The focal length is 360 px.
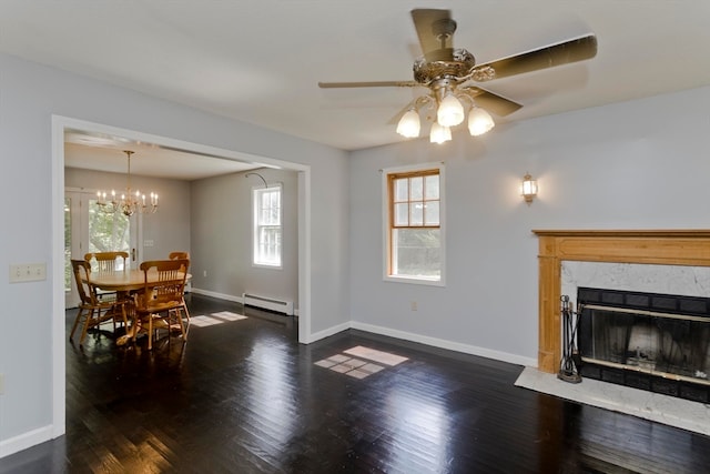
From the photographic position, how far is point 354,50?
7.41 ft

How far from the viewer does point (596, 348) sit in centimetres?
337

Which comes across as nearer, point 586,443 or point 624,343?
point 586,443

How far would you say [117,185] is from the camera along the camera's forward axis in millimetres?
6930

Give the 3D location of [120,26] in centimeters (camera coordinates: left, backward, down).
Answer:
(130, -198, -117)

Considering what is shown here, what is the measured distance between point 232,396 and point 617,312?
3.52 meters

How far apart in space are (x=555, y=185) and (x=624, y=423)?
2.09 m

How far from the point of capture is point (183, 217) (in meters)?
7.96

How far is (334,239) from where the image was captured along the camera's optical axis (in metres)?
4.90

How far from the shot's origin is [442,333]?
4.30 metres

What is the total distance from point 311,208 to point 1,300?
2.94 m

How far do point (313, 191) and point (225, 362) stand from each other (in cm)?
224

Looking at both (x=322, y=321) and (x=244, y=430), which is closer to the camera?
(x=244, y=430)

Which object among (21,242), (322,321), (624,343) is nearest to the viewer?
(21,242)

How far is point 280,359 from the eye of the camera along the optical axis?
3957 millimetres

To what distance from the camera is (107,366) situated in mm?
3670

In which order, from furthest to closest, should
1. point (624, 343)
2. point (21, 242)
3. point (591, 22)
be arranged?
point (624, 343) > point (21, 242) > point (591, 22)

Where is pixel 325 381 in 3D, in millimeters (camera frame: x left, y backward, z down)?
(278, -3369, 1362)

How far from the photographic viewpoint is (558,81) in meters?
2.73

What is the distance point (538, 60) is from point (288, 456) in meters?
2.62

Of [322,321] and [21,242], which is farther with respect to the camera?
[322,321]

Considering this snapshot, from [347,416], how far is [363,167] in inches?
128

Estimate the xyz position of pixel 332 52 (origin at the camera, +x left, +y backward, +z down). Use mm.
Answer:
(146, -2283, -1178)
